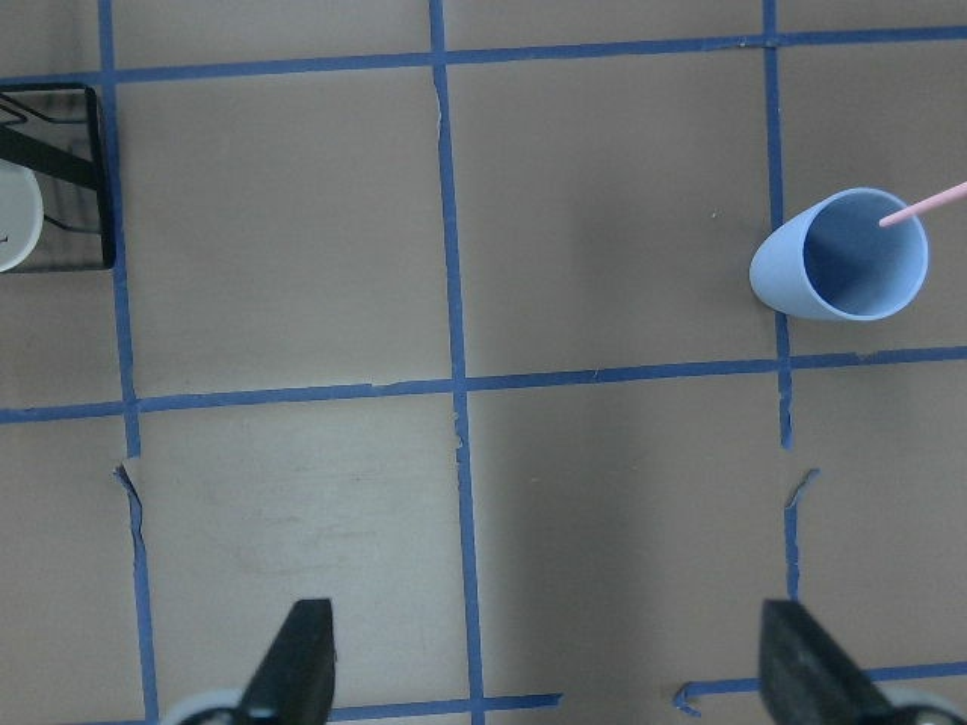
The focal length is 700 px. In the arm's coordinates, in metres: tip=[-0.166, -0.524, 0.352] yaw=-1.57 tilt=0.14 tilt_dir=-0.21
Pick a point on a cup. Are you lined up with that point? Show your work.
Cup: at (827, 265)
Going straight down, the gripper lands at: (495, 454)
Gap right in the image ~ 0.242 m
Gap up in the image ~ 0.132 m
Image right, in the arm's axes = (cos(yaw), sin(yaw)) = (cos(-1.57), sin(-1.57)) = (0.001, -1.000)
Image up, in the arm's axes = (-sin(yaw), cos(yaw)) = (1.000, 0.001)
Move = gap right * image right + gap up * image up = 0.242 * (0.001, -1.000) + 0.132 * (1.000, 0.001) = (0.132, -0.242) m
Target = tip + move = (-0.166, -0.524) + (0.132, -0.242) = (-0.034, -0.766) m
Distance to move = sqrt(0.132**2 + (-0.242)**2) = 0.276 m
Lined up (within 0.02 m)? 0.276 >= 0.02, so no
